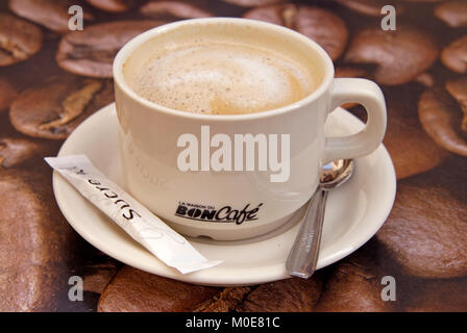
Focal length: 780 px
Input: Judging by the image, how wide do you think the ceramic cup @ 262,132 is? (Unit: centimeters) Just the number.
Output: 8.9
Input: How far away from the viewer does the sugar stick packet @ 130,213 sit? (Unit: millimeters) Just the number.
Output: 320
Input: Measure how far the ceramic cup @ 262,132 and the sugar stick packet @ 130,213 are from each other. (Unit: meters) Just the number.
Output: 0.066
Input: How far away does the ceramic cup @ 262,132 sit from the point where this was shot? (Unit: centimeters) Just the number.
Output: 29.7
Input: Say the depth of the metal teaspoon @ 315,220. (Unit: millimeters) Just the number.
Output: 336
